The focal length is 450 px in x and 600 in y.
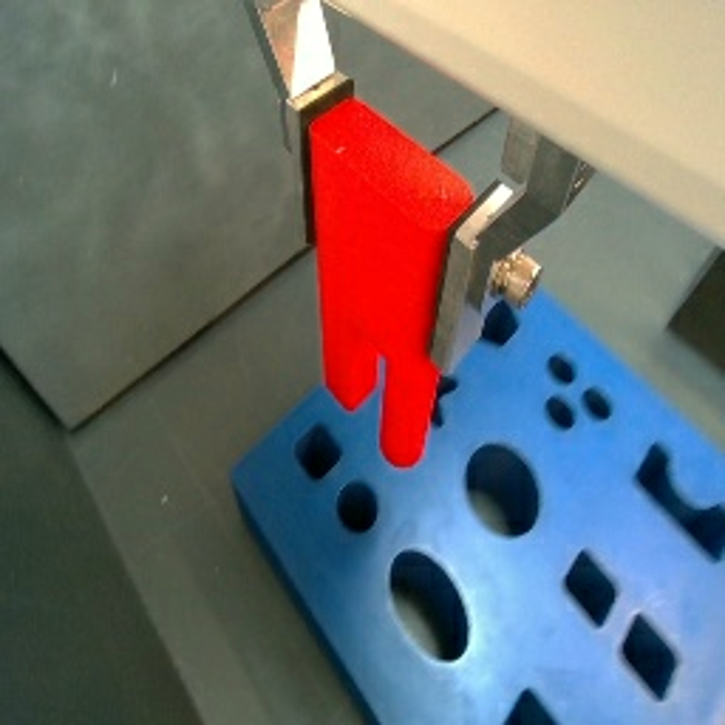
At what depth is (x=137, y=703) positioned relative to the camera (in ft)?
0.664

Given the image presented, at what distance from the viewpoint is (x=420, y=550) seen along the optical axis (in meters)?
0.233

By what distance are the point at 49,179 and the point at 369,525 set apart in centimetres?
26.2

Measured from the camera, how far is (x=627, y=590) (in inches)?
9.07

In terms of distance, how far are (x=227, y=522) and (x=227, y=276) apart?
14.8 cm

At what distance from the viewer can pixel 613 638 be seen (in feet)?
0.718

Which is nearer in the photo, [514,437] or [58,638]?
[58,638]

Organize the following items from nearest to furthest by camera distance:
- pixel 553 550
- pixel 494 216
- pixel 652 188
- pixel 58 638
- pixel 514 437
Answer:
pixel 652 188 → pixel 494 216 → pixel 58 638 → pixel 553 550 → pixel 514 437

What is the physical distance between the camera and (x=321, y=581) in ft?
0.732

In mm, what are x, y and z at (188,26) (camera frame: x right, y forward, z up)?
(-122, 323, 187)

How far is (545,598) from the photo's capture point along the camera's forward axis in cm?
22.6

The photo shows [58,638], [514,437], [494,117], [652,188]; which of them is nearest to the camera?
[652,188]

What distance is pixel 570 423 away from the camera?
0.281 metres

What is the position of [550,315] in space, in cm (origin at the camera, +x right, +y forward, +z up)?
(14.0, 31.3, 2.7)

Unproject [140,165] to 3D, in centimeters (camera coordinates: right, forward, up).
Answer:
(-15.2, 31.2, 10.6)

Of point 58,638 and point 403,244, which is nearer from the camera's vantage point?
point 403,244

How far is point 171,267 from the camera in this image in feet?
1.080

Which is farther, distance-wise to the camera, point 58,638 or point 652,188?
point 58,638

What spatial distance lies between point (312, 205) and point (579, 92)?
0.097m

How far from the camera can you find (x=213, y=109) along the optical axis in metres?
0.337

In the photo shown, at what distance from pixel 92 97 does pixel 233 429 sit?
0.628ft

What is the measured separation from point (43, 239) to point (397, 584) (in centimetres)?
27.9

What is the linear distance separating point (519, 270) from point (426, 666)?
157mm
